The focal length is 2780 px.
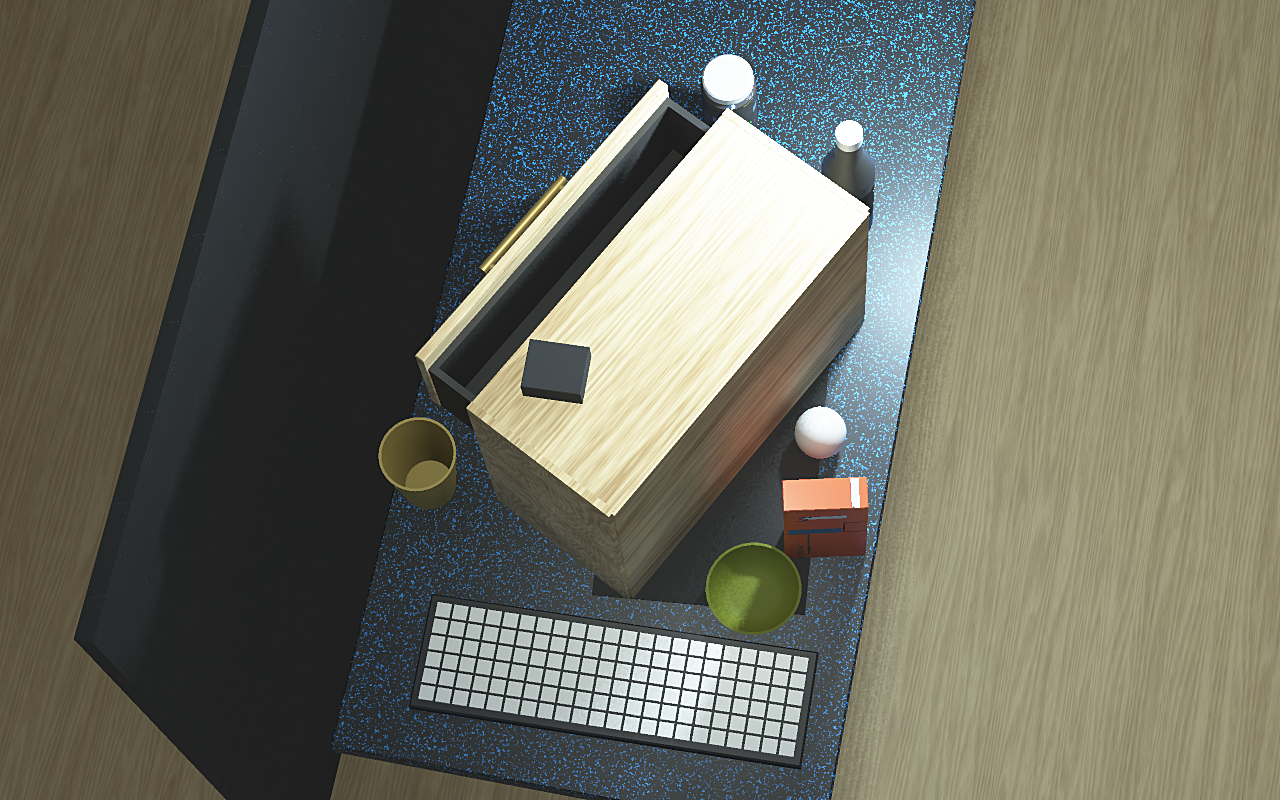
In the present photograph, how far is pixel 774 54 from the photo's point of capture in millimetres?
3312

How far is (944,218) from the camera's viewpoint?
423.1cm

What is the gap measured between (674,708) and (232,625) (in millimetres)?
573

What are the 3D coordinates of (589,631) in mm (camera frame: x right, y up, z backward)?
(-56, -255, -3063)

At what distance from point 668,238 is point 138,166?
1659 mm

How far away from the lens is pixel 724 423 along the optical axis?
294.4cm

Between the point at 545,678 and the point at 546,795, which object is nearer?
the point at 545,678

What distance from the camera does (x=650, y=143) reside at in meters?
3.026

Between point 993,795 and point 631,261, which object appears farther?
point 993,795

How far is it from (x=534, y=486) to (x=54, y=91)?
1.765 m

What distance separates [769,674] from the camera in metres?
3.035

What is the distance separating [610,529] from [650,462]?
8.4 centimetres

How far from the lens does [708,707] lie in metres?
3.026

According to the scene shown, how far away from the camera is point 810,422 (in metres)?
3.090

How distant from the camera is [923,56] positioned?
10.824ft

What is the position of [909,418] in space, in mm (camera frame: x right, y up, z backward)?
(399, -27, -4124)

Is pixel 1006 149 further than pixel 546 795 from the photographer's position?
Yes
